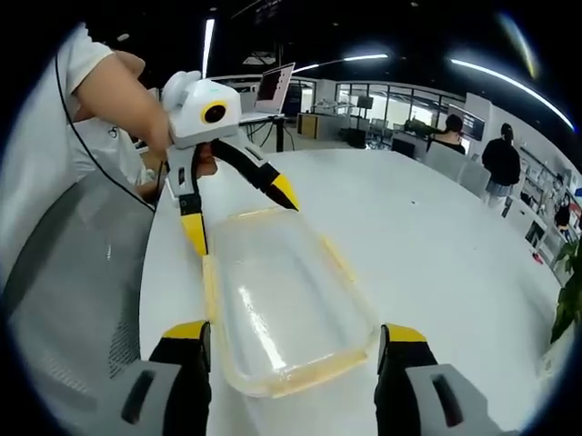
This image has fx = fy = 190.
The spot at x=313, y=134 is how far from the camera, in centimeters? The estimated depth of the spot at x=313, y=134 from the camera is 461.2 cm.
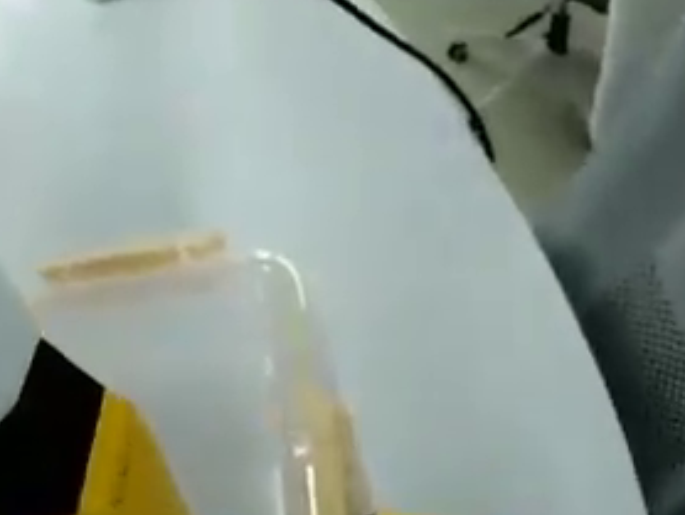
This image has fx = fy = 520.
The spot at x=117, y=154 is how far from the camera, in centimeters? The estimated depth of the spot at x=117, y=154 from the camera is 28.5 cm.
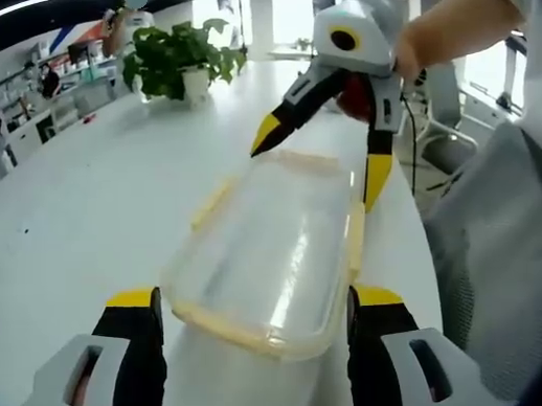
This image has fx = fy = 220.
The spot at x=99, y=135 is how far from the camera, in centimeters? The estimated depth of the spot at x=99, y=135 from the camera is 49.3 cm.
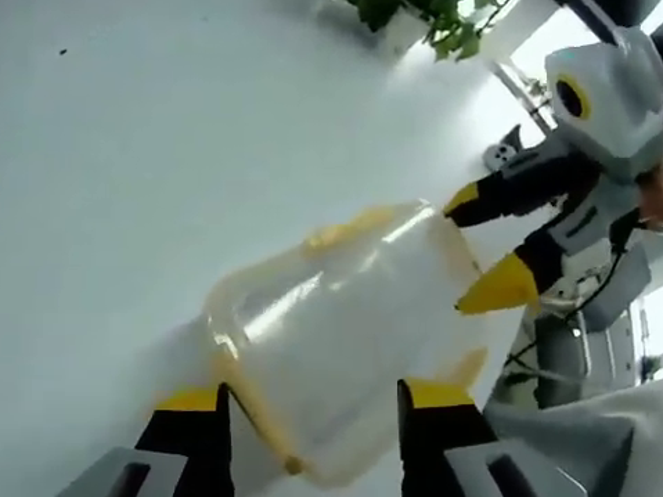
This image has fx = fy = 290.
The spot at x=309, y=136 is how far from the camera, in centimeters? The estimated depth of the spot at x=309, y=136 from the camera is 27.9 cm.
